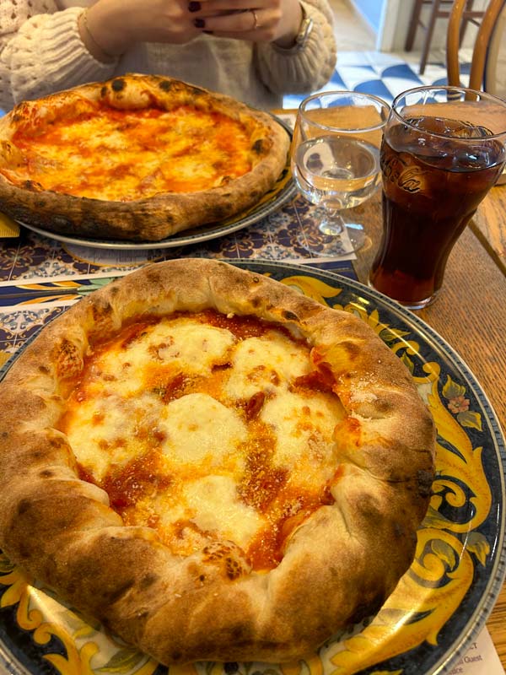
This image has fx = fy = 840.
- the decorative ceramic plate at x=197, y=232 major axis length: 29.0 centimeters
